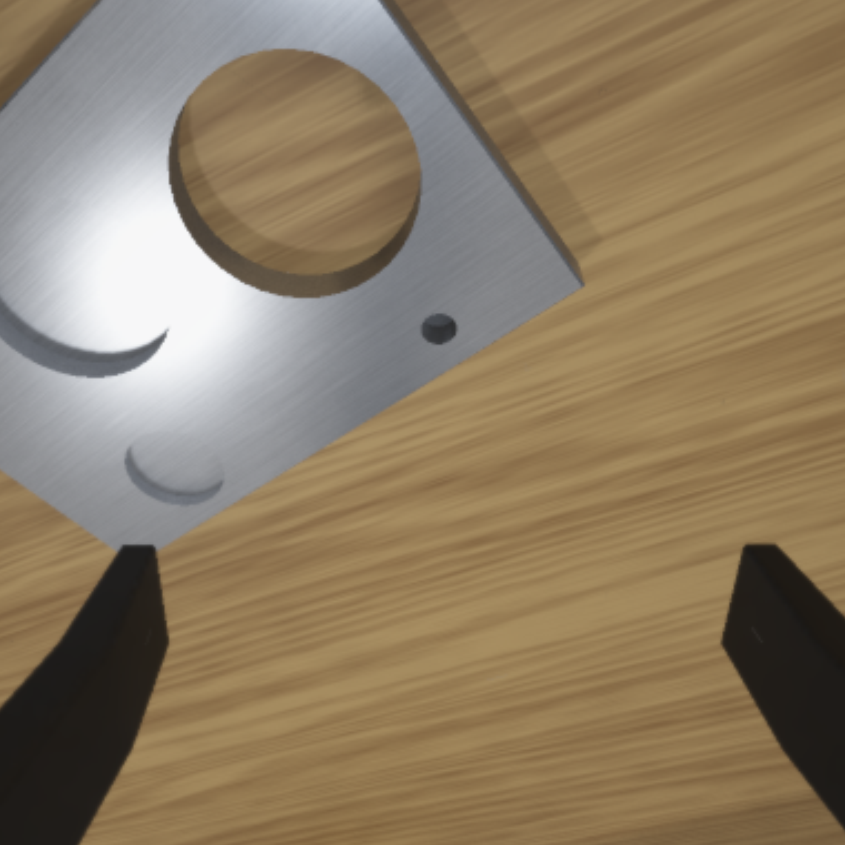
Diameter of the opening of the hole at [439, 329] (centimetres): 0.7
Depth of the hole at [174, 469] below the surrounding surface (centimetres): 0.3
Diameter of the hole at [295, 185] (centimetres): 4.6
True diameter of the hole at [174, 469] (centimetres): 2.3
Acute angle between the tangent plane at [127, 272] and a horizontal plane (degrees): 0
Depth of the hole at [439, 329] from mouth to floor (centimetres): 0.7
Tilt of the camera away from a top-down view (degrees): 38
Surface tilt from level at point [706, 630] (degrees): 0
